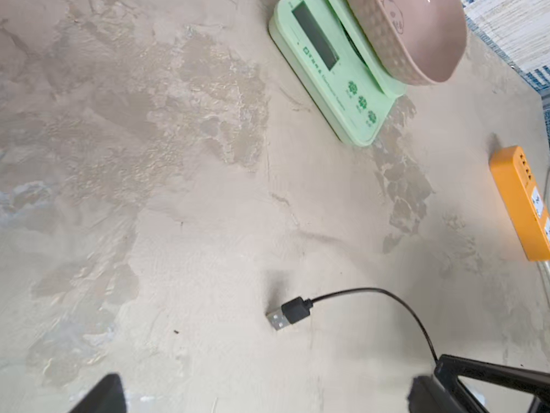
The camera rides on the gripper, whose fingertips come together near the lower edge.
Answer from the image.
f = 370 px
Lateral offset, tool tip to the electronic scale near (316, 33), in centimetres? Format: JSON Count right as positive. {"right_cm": 3.5}
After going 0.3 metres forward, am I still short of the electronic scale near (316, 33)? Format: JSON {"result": false}
